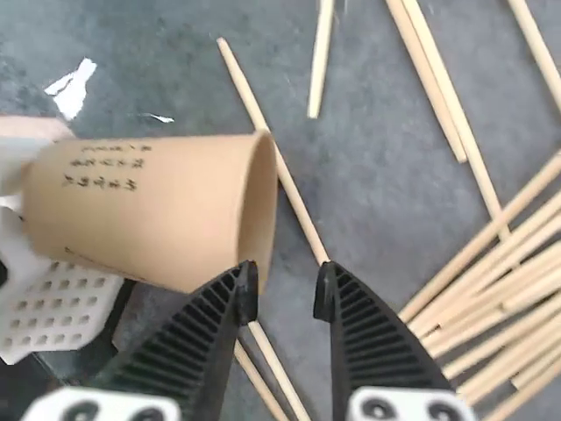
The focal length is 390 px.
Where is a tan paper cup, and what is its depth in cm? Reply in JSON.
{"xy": [166, 212], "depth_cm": 13.9}
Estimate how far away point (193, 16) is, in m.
0.184
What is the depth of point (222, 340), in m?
0.099
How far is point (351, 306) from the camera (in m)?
0.108
